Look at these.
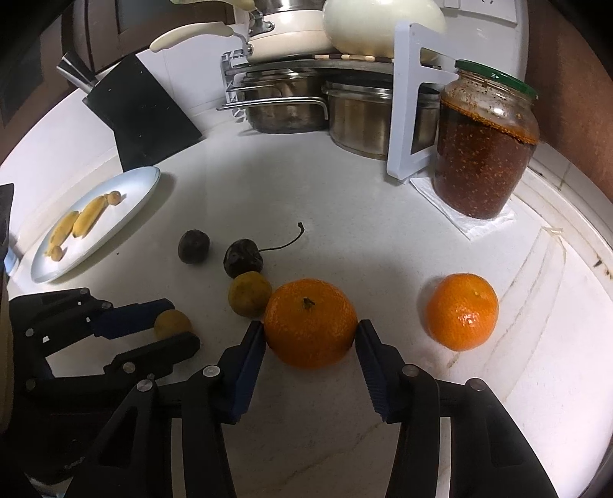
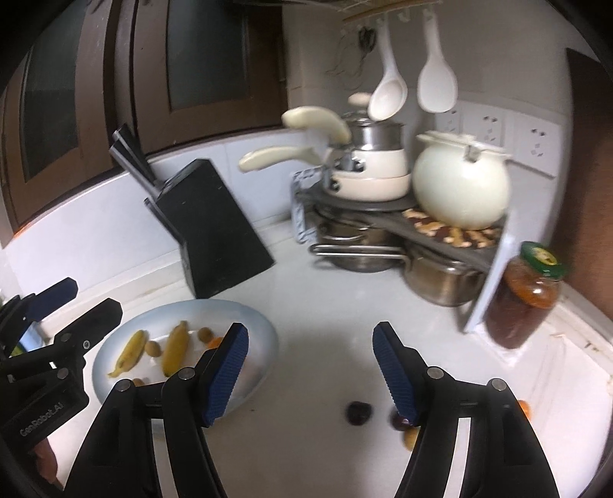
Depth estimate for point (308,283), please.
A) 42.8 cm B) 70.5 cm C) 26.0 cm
A) 42.8 cm
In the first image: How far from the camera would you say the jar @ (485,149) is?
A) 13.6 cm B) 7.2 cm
A) 13.6 cm
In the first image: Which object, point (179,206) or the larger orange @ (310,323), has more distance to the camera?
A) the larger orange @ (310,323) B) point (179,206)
B) point (179,206)
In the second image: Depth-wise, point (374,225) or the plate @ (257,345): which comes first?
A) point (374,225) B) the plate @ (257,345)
B) the plate @ (257,345)
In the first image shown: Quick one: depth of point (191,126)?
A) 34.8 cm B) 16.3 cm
A) 34.8 cm
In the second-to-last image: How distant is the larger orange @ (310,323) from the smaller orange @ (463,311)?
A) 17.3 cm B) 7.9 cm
B) 7.9 cm
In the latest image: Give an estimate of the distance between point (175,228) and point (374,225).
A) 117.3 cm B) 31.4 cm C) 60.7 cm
B) 31.4 cm
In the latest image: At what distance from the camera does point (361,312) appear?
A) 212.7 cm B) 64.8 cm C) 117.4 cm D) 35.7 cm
D) 35.7 cm
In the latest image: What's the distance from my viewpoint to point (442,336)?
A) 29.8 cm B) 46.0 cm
A) 29.8 cm
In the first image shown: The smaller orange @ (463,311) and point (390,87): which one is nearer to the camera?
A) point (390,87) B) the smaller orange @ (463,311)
B) the smaller orange @ (463,311)
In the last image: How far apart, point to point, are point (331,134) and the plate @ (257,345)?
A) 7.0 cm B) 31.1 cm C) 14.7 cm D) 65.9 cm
B) 31.1 cm
